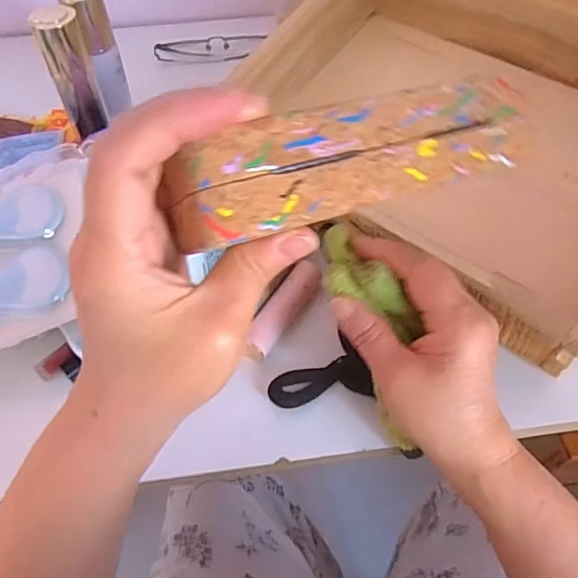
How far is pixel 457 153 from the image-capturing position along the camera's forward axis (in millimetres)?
223

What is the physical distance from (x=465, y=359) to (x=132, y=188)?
0.607 ft

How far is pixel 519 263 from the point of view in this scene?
0.397m

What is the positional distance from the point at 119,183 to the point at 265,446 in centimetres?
22.2

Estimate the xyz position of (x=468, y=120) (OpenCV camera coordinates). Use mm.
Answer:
(76, -71, 225)

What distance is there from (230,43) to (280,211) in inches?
17.71

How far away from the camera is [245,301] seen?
20.4 cm

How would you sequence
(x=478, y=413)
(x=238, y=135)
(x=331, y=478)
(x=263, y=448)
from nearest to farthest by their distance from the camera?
1. (x=238, y=135)
2. (x=478, y=413)
3. (x=263, y=448)
4. (x=331, y=478)

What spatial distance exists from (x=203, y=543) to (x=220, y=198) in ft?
1.518

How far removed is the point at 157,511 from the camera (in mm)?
611

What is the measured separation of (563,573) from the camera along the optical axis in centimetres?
26.1

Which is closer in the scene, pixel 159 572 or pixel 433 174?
pixel 433 174

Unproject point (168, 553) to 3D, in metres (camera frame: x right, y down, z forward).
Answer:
(-0.123, 0.269, 0.540)

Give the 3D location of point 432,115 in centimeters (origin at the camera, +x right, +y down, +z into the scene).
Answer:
(5.9, -7.1, 21.8)

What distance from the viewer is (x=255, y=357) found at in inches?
13.63

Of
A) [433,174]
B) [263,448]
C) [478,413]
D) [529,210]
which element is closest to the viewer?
[433,174]

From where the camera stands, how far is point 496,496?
0.271 m

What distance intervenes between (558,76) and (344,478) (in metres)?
0.753

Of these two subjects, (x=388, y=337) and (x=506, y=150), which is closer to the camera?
(x=506, y=150)

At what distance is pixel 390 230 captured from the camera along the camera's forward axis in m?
0.342

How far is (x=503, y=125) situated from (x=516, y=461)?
0.557ft

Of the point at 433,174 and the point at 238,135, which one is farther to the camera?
the point at 433,174

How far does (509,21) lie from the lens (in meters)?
0.432
